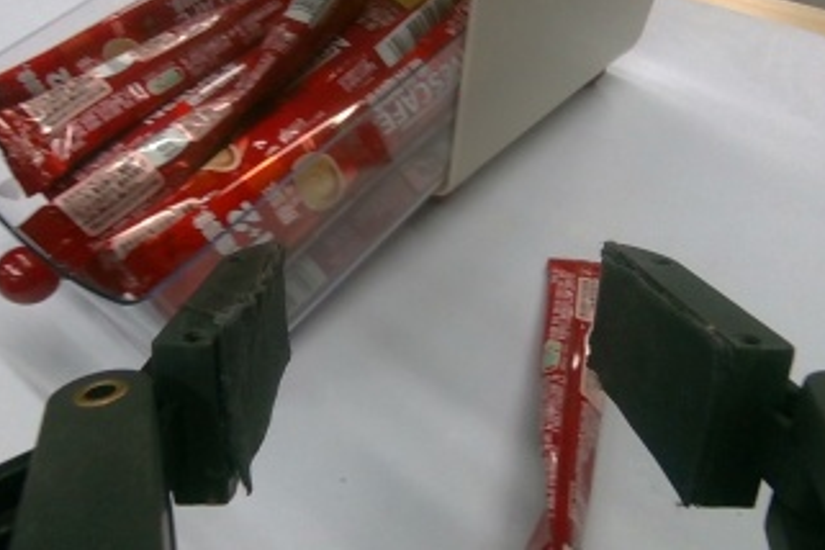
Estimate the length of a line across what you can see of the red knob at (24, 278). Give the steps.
Physical size ≈ 1.7 cm
Endpoints: (1, 255), (44, 299)
Size in the image = √((44 − 1)² + (299 − 255)²) = 62 px
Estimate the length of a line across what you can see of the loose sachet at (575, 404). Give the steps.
Physical size ≈ 1.7 cm
Endpoints: (540, 403), (599, 406)
Size in the image = √((599 − 540)² + (406 − 403)²) = 59 px
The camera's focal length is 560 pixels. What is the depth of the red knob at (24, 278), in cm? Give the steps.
Depth = focal length × physical size / size in the image = 560 × 1.7 / 62 = 15.4 cm
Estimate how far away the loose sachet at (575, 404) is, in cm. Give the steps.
Depth = focal length × physical size / size in the image = 560 × 1.7 / 59 = 16.1 cm
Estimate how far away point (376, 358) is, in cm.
18.2
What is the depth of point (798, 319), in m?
0.196
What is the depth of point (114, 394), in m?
0.065
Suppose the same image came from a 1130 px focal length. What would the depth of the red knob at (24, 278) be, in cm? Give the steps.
Depth = focal length × physical size / size in the image = 1130 × 1.7 / 62 = 31.0 cm
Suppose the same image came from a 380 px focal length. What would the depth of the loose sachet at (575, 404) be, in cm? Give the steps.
Depth = focal length × physical size / size in the image = 380 × 1.7 / 59 = 10.9 cm
